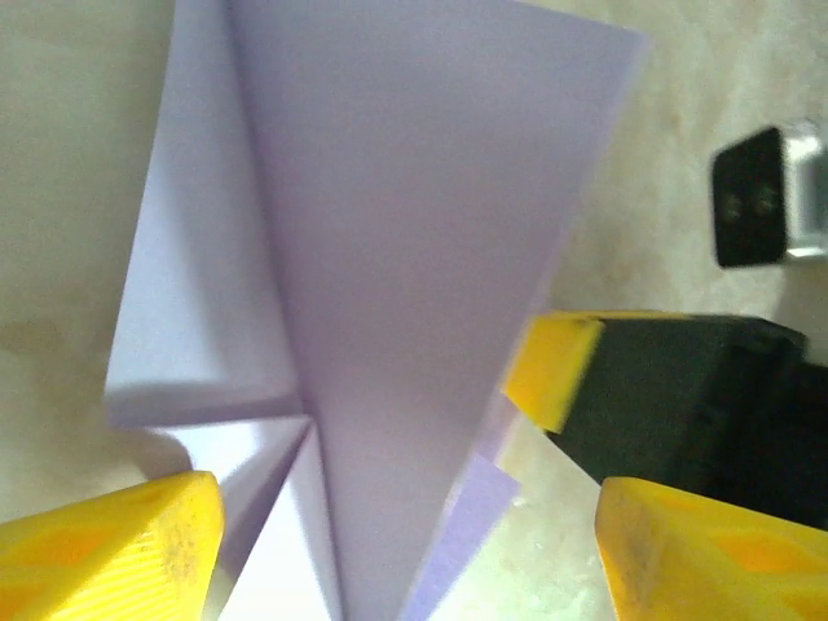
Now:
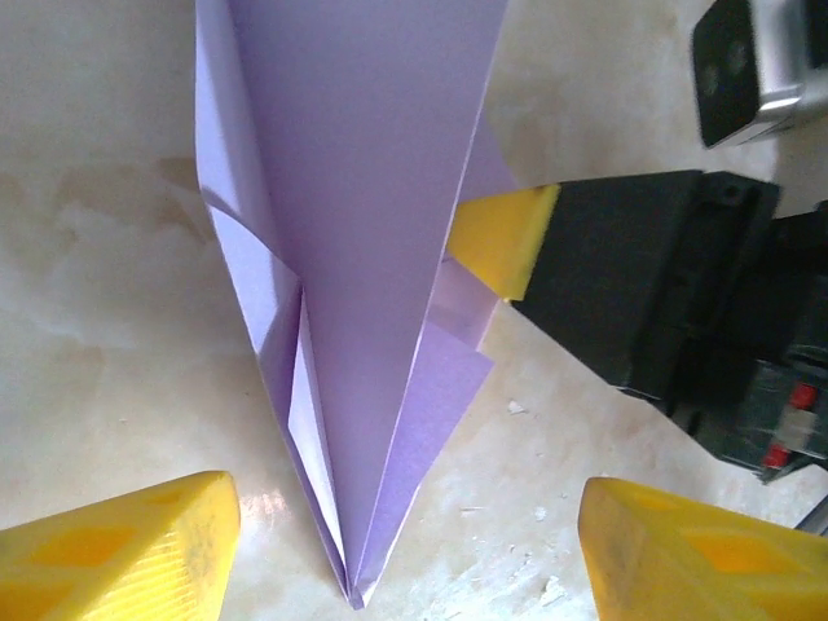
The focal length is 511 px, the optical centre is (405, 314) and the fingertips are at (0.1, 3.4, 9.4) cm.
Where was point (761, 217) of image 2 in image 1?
[789, 367]
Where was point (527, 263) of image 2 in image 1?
[564, 397]
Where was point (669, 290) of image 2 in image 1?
[696, 428]
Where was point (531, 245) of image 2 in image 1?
[569, 380]
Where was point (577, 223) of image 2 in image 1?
[617, 361]
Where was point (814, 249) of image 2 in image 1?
out of view
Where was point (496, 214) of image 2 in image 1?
[533, 339]
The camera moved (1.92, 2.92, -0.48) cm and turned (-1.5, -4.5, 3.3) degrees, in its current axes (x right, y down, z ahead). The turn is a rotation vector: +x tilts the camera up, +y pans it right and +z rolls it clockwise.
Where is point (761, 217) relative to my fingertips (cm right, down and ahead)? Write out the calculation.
Match in image 1: (789, 367)
Lens distortion: small
Without the rotation = (789, 367) rotated by (1.5, 4.5, -3.3) degrees = (857, 332)
Shift in y = 332 − 217 = 115 px
Pixels from centre = 332 − 314 = 18 px
Depth = (focal length × move down − pixels from centre × move ahead) ÷ shift = (511 × 2.92 − 18 × (-0.48)) ÷ 115 = (1492.12 − (-8.64)) ÷ 115 = 1500.76 ÷ 115 = 13.1 cm
Right of the camera = (x − centre x) × depth ÷ focal length = (761 − 405) × 13.1 ÷ 511 = 9.1 cm
Down from the camera = (y − centre y) × depth ÷ focal length = (217 − 314) × 13.1 ÷ 511 = -2.5 cm
From the fingertips = (right, down, depth) − fingertips = (9.1, -2.5, 13.1) − (0.1, 3.4, 9.4) = (9.0, -5.9, 3.7) cm
Between the fingers? no
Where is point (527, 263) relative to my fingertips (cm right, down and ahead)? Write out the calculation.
Match in image 1: (564, 397)
Lens distortion: small
Without the rotation = (564, 397) rotated by (1.5, 4.5, -3.3) degrees = (613, 375)
Shift in y = 375 − 263 = 112 px
Pixels from centre = 375 − 314 = 61 px
Depth = (focal length × move down − pixels from centre × move ahead) ÷ shift = (511 × 2.92 − 61 × (-0.48)) ÷ 112 = (1492.12 − (-29.28)) ÷ 112 = 1521.4 ÷ 112 = 13.6 cm
Right of the camera = (x − centre x) × depth ÷ focal length = (527 − 405) × 13.6 ÷ 511 = 3.2 cm
Down from the camera = (y − centre y) × depth ÷ focal length = (263 − 314) × 13.6 ÷ 511 = -1.4 cm
From the fingertips = (right, down, depth) − fingertips = (3.2, -1.4, 13.6) − (0.1, 3.4, 9.4) = (3.1, -4.8, 4.2) cm
Between the fingers? no
